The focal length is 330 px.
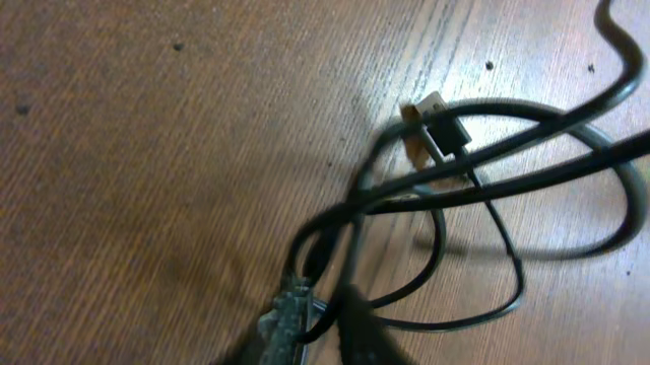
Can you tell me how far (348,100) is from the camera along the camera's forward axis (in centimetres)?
14.6

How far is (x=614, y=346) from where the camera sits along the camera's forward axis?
0.206 m

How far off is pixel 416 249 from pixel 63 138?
145 millimetres

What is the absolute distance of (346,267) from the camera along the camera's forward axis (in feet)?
0.457

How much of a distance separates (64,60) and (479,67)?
0.608ft

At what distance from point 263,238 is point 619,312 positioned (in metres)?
0.237

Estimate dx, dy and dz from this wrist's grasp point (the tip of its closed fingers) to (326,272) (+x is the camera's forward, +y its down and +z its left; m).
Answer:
(0.042, 0.004, -0.001)

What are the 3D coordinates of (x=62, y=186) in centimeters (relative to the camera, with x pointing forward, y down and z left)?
(10.5, 0.1, 8.5)

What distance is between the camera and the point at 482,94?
0.583ft

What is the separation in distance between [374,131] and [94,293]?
12.2 centimetres

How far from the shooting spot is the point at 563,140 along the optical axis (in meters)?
0.201

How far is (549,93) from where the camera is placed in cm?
19.9

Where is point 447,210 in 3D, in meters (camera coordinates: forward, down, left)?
(0.163, 0.014, -0.060)

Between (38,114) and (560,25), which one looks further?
(560,25)

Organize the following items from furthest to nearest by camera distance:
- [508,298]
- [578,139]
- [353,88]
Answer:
[578,139] → [508,298] → [353,88]

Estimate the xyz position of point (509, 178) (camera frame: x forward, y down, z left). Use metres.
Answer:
(0.178, -0.002, -0.100)

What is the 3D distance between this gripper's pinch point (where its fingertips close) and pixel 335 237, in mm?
46

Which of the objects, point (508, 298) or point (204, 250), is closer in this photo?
point (204, 250)

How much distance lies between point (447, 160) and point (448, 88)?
3.9cm

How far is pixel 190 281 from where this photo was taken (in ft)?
0.385

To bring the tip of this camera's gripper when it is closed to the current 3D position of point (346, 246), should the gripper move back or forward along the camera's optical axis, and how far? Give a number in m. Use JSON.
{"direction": "forward", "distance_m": 0.047}

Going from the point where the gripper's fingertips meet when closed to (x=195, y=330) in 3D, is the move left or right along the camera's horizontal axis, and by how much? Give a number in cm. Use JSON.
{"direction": "left", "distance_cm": 4.5}

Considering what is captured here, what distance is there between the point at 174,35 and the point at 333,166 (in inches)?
3.10

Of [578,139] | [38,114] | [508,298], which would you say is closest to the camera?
[38,114]

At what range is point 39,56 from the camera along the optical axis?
10.5 cm

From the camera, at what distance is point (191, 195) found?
4.71 inches
